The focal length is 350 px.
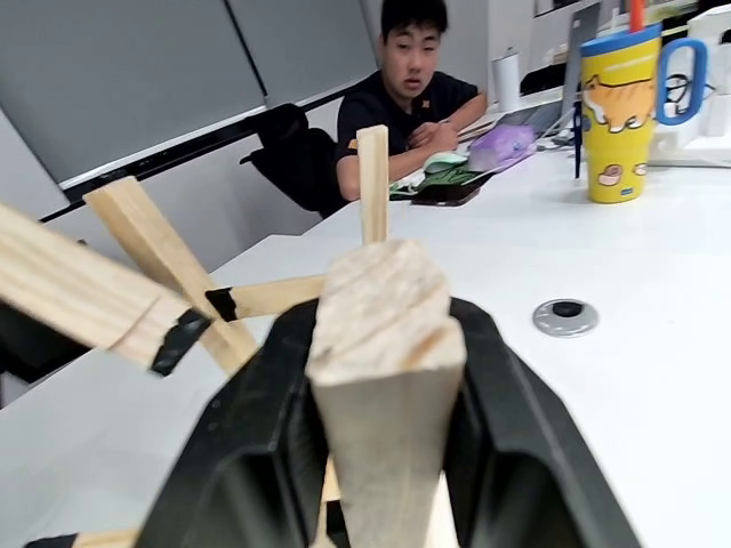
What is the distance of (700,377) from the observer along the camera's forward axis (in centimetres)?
25.4

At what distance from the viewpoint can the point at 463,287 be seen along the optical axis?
44.8 cm

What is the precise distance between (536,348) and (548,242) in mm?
207

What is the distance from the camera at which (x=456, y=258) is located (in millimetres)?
515

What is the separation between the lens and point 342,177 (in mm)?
938

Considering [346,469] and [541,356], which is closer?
[346,469]

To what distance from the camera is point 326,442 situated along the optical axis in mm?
68

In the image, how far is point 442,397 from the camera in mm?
60

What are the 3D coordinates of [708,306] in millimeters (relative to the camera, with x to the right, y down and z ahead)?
(295, 14, 301)

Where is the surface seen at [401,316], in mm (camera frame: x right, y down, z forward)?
(6, 5, 65)

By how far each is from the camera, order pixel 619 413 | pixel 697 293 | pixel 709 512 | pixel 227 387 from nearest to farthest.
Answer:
pixel 227 387, pixel 709 512, pixel 619 413, pixel 697 293

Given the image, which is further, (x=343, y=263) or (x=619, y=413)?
(x=619, y=413)

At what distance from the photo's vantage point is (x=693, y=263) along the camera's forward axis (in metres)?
0.349

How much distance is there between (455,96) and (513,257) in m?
1.009

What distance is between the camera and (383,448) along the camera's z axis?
0.220ft

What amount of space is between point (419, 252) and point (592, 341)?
0.302m

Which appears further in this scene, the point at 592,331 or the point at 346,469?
the point at 592,331

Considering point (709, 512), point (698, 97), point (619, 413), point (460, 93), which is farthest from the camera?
point (460, 93)

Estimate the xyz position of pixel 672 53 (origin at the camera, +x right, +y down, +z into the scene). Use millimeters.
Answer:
(361, -287, 408)

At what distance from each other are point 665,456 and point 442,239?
0.422m

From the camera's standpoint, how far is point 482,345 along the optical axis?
0.209ft

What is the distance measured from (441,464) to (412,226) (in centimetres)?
62.9
